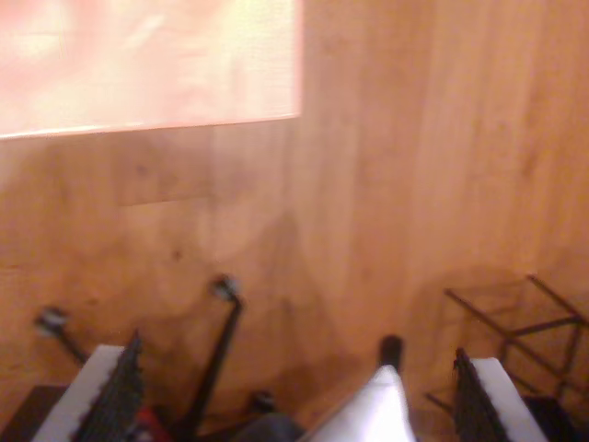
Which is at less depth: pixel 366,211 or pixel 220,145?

pixel 220,145

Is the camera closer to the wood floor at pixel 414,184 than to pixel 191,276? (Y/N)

N.

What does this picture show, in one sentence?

It shows a blurry downward view of a wooden surface with a pale panel, some dark legs and a metal frame, seen past a gripper's fingers.

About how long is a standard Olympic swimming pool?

50 metres

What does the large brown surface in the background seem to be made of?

Wood planks

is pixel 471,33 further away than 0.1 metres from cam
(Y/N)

Y.

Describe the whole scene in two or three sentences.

A blurry view looks down on a brown wooden surface with visible planks and knots. A pale, pinkish flat sheet or panel fills the upper left, while dark legs with casters and a thin dark metal frame appear lower down. Grey and black gripper fingers reach in from the bottom edge, with a white pointed object between them.

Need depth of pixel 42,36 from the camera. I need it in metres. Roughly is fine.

0.26

